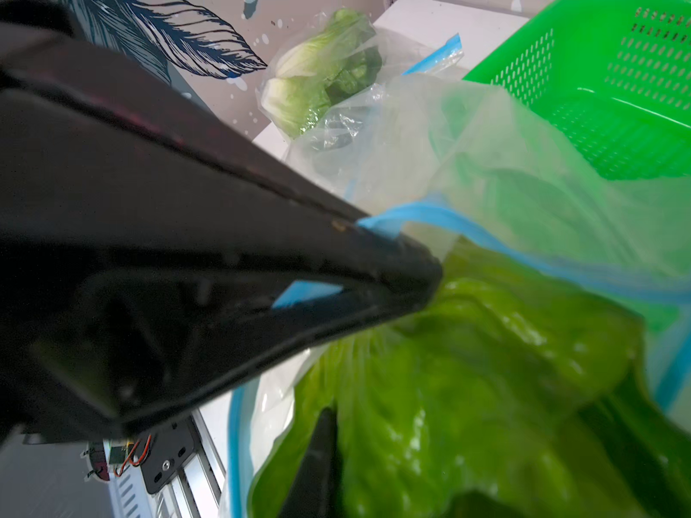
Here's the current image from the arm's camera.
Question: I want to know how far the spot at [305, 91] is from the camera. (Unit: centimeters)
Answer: 38.1 centimeters.

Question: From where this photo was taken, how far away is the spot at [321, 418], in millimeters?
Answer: 78 millimeters.

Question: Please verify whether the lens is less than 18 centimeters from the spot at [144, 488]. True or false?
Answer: False.

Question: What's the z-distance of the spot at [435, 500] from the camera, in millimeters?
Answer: 60 millimeters.

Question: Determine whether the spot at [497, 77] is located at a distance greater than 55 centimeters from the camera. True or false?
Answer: False.

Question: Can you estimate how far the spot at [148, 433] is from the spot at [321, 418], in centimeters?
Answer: 4.1 centimeters.

